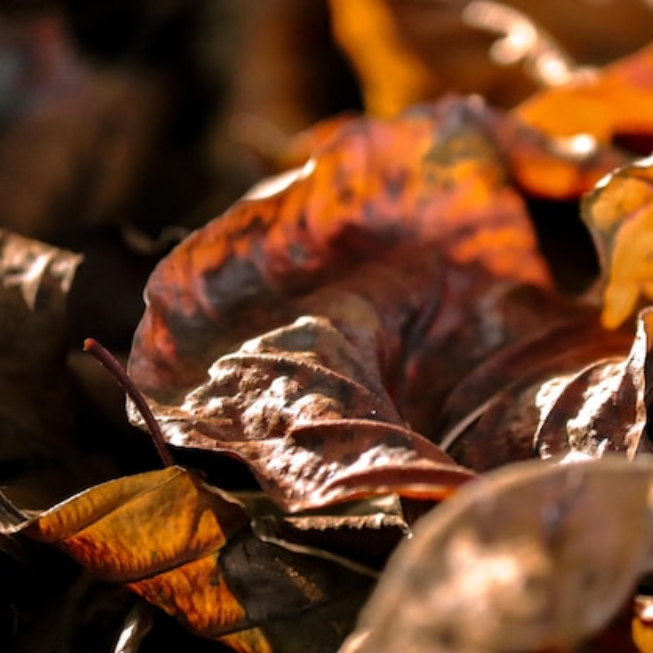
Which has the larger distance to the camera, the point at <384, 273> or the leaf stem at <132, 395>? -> the point at <384, 273>
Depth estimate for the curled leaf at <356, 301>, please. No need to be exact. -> 244 mm
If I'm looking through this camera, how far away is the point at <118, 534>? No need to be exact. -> 216 mm
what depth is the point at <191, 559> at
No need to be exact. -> 218 mm
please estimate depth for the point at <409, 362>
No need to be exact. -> 245 mm
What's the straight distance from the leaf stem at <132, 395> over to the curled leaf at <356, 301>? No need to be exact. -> 41 mm
